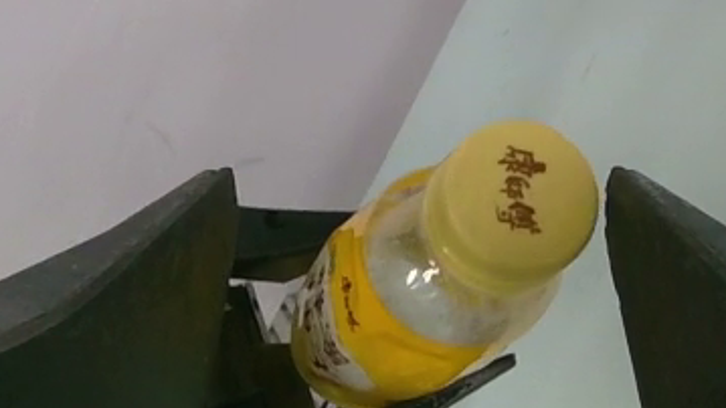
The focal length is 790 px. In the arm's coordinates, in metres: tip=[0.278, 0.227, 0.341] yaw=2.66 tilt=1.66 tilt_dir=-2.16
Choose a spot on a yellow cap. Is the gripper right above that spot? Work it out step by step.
Yellow cap: pixel (518, 190)
Where the gripper would land: (434, 195)
Offset right in the picture ≈ 0.012 m
Offset up in the picture ≈ -0.001 m
Picture right, in the arm's axes = (cos(yaw), sin(yaw)) = (cos(2.66), sin(2.66)) = (-0.886, 0.463)
Picture up, in the arm's axes = (-sin(yaw), cos(yaw)) = (-0.463, -0.886)
Move = offset right × picture right + offset up × picture up = 0.012 × (-0.886, 0.463) + (-0.001) × (-0.463, -0.886) = (-0.010, 0.006) m
Goal = tip + move = (0.278, 0.227) + (-0.010, 0.006) = (0.268, 0.233) m
Distance to move = √((-0.010)² + 0.006²) = 0.012 m
Lined up (within 0.02 m)? 0.012 < 0.02, so yes
